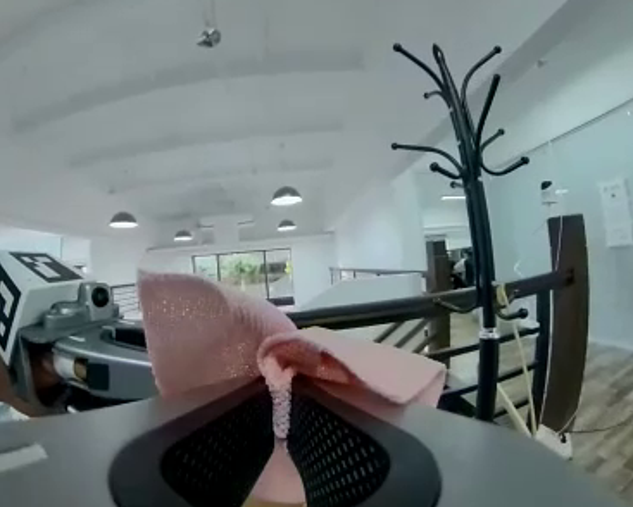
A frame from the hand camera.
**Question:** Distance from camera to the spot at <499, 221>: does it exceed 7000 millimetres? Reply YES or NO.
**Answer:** NO

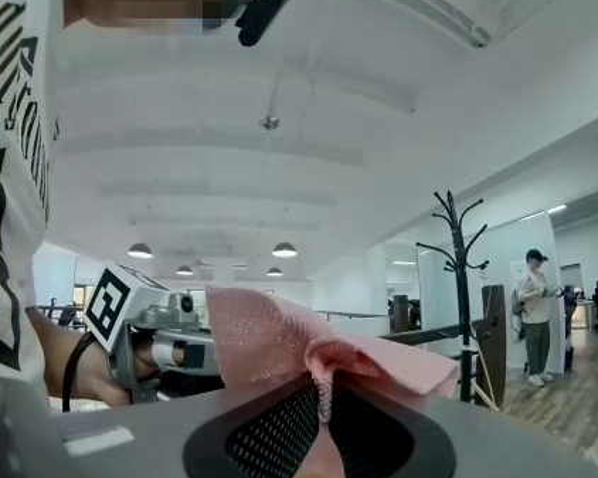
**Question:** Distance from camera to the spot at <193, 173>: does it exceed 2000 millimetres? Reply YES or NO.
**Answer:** YES

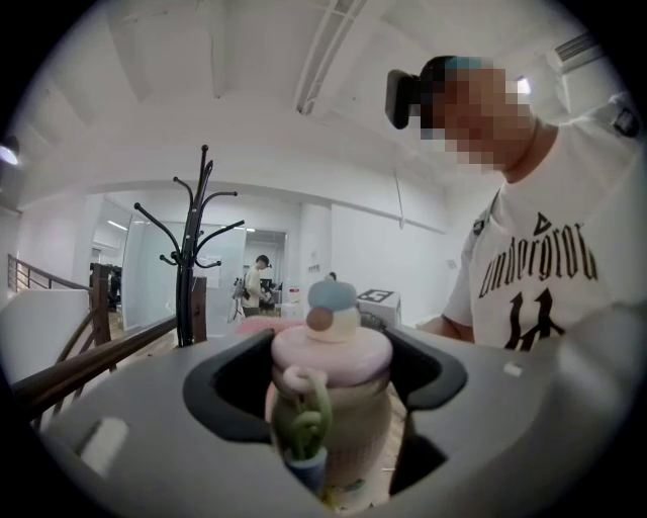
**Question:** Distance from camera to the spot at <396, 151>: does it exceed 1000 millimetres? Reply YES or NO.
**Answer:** YES

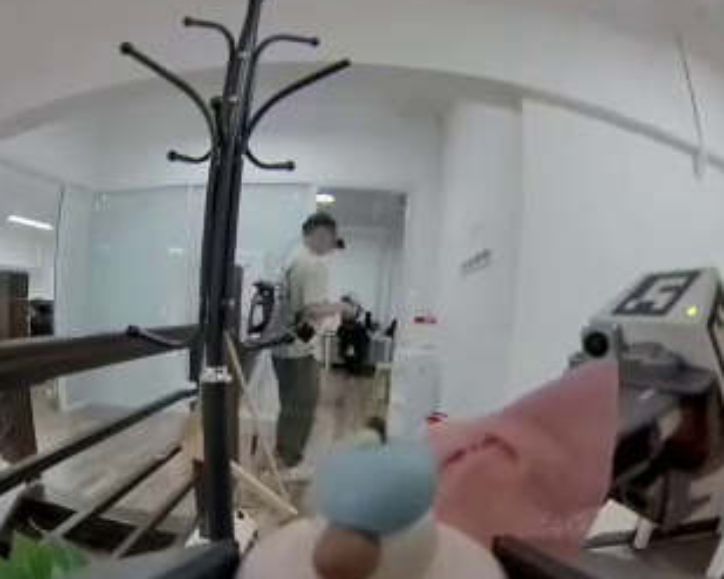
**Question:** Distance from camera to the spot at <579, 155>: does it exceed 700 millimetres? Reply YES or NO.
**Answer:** YES

